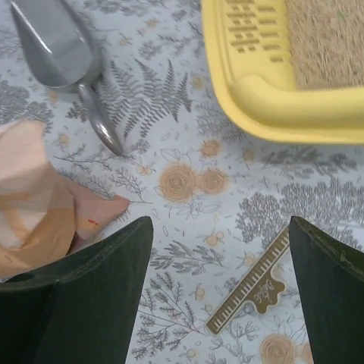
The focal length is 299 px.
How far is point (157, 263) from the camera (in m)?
0.346
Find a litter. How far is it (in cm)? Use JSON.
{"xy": [359, 39], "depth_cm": 31.6}
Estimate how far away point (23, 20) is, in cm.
36.6
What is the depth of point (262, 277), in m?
0.328
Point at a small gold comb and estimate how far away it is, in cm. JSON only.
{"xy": [253, 291], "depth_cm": 32.7}
